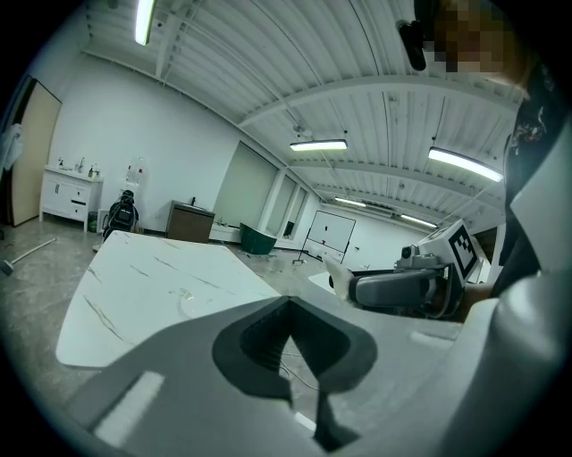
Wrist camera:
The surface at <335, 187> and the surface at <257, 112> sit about 3.49 meters from each other.
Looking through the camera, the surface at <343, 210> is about 4.93 meters away.
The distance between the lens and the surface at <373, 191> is 3.77 meters.
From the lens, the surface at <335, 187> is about 4.58 meters away.
